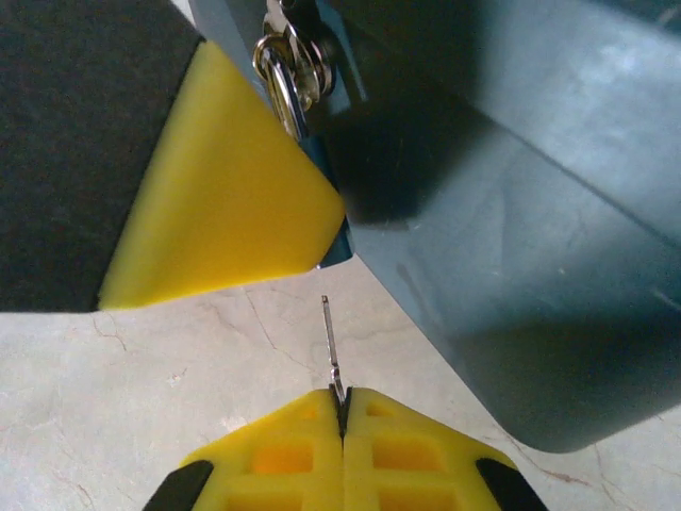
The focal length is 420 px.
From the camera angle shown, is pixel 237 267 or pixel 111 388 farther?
pixel 111 388

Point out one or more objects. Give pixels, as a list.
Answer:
- key [331, 341]

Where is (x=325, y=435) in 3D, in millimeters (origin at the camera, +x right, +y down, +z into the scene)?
(-2, 30, 70)

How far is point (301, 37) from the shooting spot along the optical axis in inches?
3.31

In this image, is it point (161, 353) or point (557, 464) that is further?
point (161, 353)

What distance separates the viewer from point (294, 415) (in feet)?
0.258

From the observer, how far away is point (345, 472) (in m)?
0.061

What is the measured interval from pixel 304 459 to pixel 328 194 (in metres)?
0.047

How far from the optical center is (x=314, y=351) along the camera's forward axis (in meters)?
0.170

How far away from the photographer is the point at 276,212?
65 millimetres

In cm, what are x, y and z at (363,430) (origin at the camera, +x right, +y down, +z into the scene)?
(0.5, 3.0, 7.2)

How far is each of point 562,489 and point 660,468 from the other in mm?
27

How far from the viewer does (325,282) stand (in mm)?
177

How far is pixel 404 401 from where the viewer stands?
15.1cm

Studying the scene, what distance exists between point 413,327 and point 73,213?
12.9cm

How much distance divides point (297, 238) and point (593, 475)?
119 mm

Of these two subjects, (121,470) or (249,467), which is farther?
(121,470)

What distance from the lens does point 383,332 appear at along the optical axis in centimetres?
16.1
